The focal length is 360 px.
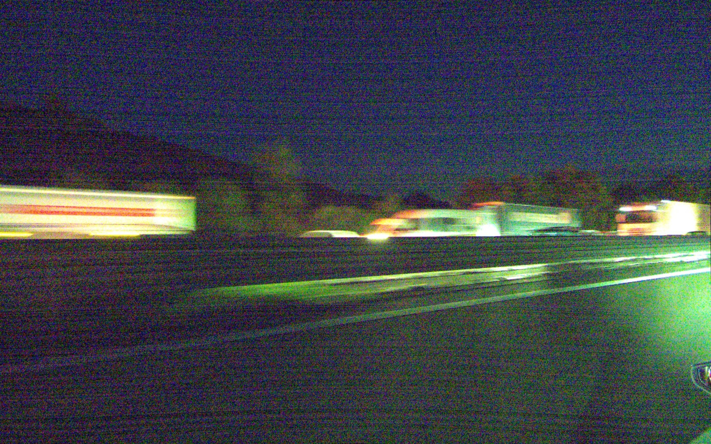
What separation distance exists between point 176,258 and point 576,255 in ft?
37.9

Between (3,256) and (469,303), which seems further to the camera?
(469,303)

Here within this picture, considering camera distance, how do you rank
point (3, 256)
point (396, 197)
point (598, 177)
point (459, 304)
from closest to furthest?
point (3, 256) → point (459, 304) → point (396, 197) → point (598, 177)

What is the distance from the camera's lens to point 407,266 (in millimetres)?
8046

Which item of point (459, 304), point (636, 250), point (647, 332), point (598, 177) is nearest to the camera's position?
point (647, 332)

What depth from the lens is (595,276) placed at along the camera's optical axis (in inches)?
413

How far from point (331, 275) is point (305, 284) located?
0.58m

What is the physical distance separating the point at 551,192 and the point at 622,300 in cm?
5126

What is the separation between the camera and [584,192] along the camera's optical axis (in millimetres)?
54403

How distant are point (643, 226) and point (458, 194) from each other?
68.0 feet

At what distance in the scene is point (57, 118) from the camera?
57.8 meters

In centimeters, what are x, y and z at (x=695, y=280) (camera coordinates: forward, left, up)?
(1037, -959, -152)

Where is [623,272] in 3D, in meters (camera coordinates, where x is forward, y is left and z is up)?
(11.69, -8.52, -1.46)

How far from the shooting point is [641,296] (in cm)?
782

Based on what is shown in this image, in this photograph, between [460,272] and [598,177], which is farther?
[598,177]

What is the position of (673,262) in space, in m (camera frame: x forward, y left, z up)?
(15.14, -13.10, -1.51)

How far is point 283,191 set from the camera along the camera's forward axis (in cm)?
3619

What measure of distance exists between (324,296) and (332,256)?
0.77 meters

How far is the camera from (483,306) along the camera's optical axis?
6.48 metres

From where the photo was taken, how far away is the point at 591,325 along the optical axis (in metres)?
5.49

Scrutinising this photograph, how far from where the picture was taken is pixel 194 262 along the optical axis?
5747 mm

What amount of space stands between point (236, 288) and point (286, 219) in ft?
89.9
